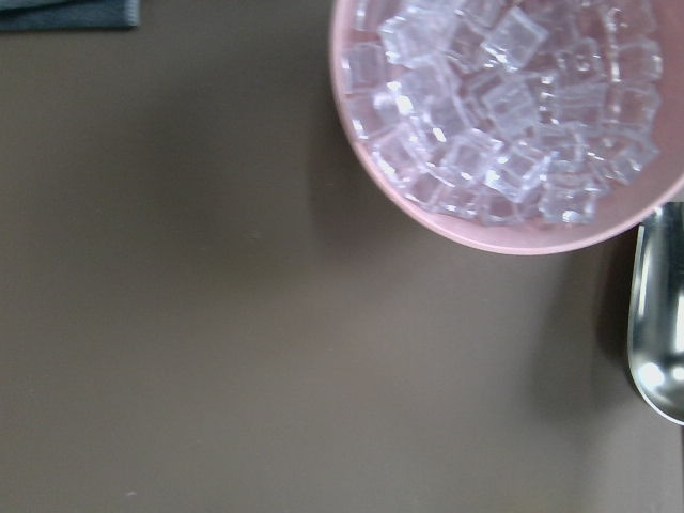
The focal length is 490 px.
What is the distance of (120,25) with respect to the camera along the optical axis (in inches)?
12.00

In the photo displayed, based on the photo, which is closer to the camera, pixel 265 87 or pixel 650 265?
pixel 265 87

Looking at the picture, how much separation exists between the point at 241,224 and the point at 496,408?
0.751 ft

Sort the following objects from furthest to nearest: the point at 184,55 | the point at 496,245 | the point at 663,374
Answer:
the point at 663,374, the point at 184,55, the point at 496,245

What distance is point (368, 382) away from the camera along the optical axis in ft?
1.169

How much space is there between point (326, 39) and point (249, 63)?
5.2 centimetres

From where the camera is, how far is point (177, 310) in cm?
34.1

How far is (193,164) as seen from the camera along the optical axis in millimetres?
326

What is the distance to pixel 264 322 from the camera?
1.133ft

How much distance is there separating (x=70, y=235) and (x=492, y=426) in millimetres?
328

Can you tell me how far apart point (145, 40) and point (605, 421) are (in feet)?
1.377

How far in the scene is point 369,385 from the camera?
1.171ft

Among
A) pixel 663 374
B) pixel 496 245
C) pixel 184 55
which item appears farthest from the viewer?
pixel 663 374

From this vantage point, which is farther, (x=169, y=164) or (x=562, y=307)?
(x=562, y=307)

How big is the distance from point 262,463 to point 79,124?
26.5 cm

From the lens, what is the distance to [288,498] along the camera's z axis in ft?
1.207

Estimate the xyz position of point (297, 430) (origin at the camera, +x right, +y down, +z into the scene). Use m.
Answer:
(-0.033, 0.127, 0.359)

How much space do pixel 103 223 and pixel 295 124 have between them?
5.67 inches

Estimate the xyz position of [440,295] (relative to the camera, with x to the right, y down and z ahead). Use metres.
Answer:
(0.069, 0.029, 0.349)

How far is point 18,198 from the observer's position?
32.4 centimetres

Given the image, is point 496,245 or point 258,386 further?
point 258,386

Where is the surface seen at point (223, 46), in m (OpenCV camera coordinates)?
(-0.076, -0.133, 0.315)

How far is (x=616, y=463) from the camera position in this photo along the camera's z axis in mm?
379
